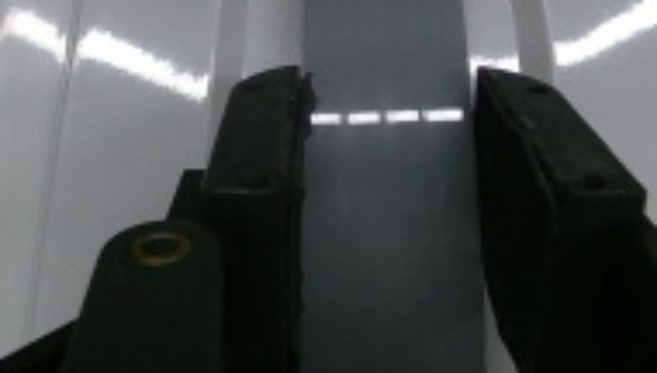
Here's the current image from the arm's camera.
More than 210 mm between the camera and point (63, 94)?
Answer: no
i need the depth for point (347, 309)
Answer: 8.9 cm
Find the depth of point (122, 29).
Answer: 12.5 cm
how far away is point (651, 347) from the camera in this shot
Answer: 6.9 cm
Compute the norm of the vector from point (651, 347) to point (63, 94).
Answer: 9.4 cm
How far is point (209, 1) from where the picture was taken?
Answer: 12.7 cm
